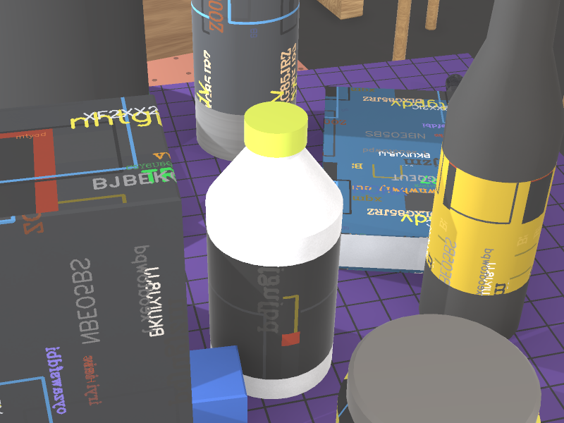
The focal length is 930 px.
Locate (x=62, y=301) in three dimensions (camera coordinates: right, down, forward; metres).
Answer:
(-0.061, 0.025, 0.258)

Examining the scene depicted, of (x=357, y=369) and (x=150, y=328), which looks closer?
(x=150, y=328)

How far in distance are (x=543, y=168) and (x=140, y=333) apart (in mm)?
268

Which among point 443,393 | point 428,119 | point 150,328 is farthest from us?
point 428,119

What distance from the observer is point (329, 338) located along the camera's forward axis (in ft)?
1.641

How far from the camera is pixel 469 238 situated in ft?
1.615

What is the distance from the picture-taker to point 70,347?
268 mm

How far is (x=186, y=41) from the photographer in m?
1.090

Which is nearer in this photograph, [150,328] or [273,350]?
[150,328]

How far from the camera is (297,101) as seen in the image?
0.761 meters

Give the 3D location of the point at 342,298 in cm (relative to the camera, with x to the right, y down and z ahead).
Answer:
(3.7, 5.3, 56.7)

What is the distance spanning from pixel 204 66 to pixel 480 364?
0.355 metres

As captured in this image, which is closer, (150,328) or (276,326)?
(150,328)

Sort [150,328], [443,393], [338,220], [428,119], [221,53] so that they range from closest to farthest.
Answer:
[150,328], [443,393], [338,220], [221,53], [428,119]

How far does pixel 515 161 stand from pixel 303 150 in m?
0.106

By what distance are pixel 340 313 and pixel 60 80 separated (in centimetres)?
23.6

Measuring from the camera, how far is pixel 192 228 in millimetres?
621

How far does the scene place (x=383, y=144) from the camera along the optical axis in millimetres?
656

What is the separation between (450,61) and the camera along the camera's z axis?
0.825m

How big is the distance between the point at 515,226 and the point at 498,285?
0.040m

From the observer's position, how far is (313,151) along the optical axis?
2.297 ft

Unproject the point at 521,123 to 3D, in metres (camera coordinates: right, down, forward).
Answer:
(0.116, -0.043, 0.450)

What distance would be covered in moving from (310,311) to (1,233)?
25.0 cm
